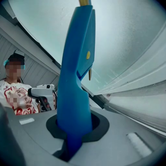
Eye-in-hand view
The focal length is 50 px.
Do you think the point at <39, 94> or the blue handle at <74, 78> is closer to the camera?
the blue handle at <74, 78>

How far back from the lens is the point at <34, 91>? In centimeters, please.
roughly 11.1 cm

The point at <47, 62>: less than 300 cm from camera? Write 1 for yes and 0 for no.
1

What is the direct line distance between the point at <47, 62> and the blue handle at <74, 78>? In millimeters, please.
roughly 2007 mm

